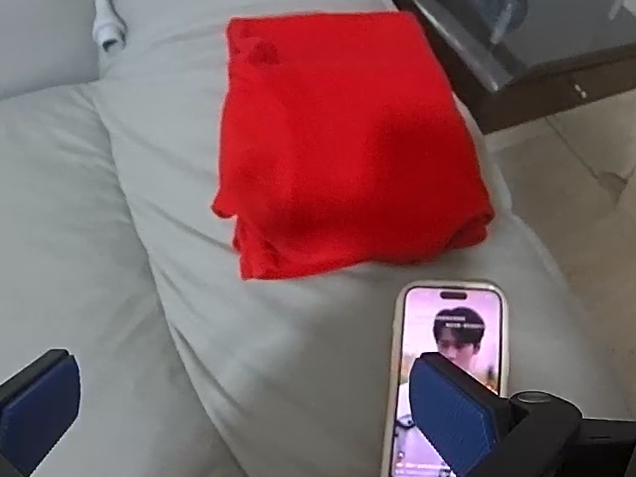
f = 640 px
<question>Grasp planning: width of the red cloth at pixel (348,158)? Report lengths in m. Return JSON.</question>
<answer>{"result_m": 0.195}</answer>
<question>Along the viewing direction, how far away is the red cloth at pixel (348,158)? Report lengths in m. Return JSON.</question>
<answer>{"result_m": 0.475}</answer>
